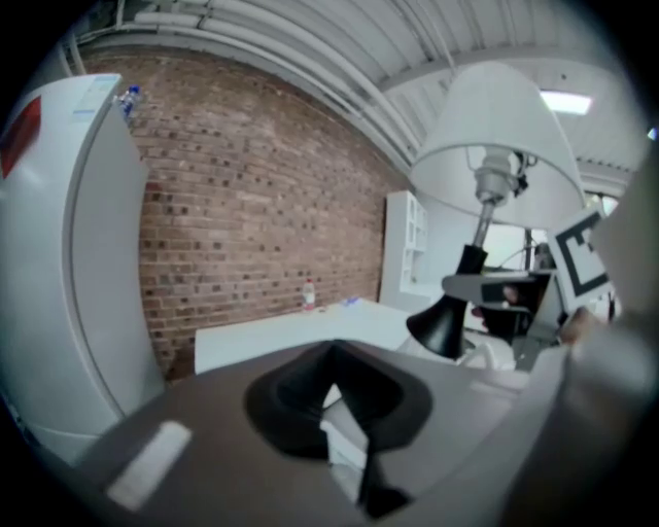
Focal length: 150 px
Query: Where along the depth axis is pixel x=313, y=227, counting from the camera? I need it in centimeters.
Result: 114.4 cm
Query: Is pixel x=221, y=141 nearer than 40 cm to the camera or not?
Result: no
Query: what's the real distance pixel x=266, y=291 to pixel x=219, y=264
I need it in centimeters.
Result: 33.0 cm
